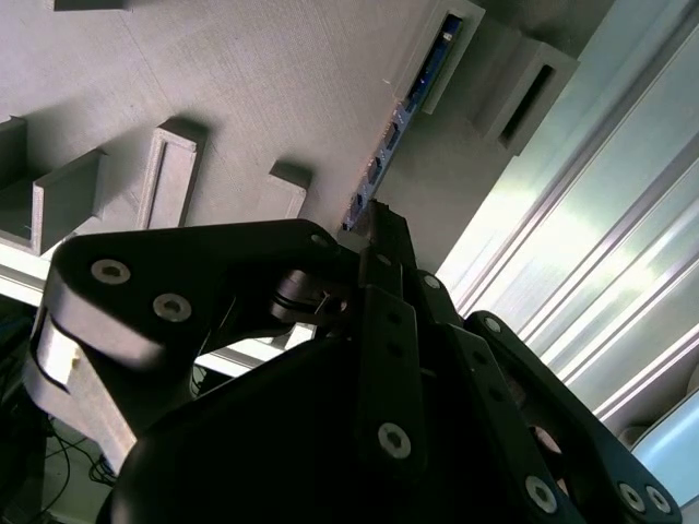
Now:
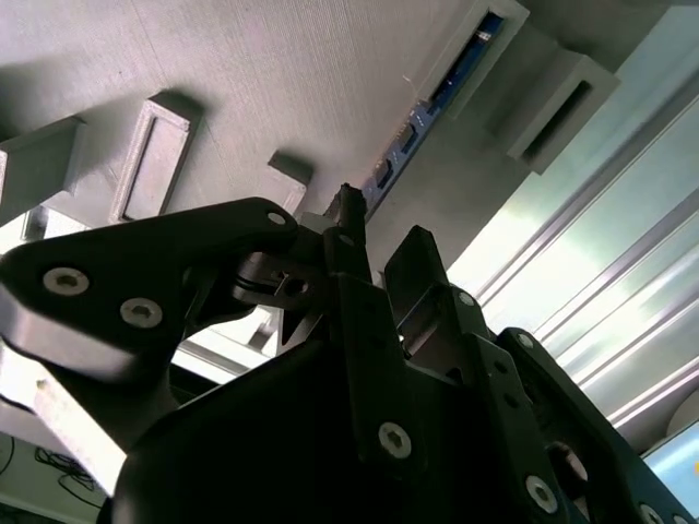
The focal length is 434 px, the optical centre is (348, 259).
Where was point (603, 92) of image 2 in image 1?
[565, 73]
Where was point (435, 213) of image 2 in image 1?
[429, 202]
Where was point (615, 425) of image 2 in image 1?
[634, 391]
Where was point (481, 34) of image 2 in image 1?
[444, 35]
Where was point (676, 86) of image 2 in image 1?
[643, 58]
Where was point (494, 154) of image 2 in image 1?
[477, 141]
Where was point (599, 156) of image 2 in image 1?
[578, 132]
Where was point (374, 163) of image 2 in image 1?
[366, 162]
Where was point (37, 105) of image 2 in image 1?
[64, 143]
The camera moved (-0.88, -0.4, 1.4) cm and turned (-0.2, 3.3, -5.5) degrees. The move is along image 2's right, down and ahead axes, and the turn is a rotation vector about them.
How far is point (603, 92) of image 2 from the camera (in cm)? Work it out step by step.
Same point in image 1: (565, 73)
Lens distortion: small
Without the rotation = (565, 73) rotated by (0.2, -3.3, 5.5) degrees = (551, 96)
Parallax in x = 551 − 603 = -52 px
Pixels from centre = 551 − 348 = 203 px
Depth = (focal length × move right − pixels from centre × move ahead) ÷ parallax = (434 × (-0.88) − 203 × 1.4) ÷ (-52) = (-381.92 − 284.2) ÷ (-52) = -666.12 ÷ (-52) = 12.8 cm
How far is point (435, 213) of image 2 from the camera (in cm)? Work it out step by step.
Same point in image 1: (429, 202)
Lens distortion: small
Without the rotation = (429, 202) rotated by (0.2, -3.3, 5.5) degrees = (409, 208)
Parallax in x = 409 − 435 = -26 px
Pixels from centre = 409 − 348 = 61 px
Depth = (focal length × move right − pixels from centre × move ahead) ÷ parallax = (434 × (-0.88) − 61 × 1.4) ÷ (-26) = (-381.92 − 85.4) ÷ (-26) = -467.32 ÷ (-26) = 18.0 cm
